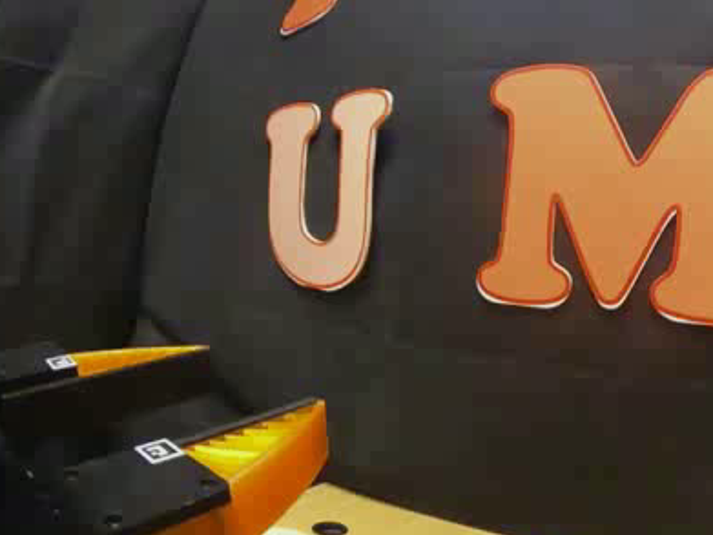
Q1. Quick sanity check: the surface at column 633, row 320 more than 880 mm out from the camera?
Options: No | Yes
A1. No

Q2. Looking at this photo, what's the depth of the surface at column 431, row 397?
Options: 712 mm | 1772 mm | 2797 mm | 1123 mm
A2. 712 mm

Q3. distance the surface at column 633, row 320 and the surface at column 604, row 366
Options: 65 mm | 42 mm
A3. 65 mm

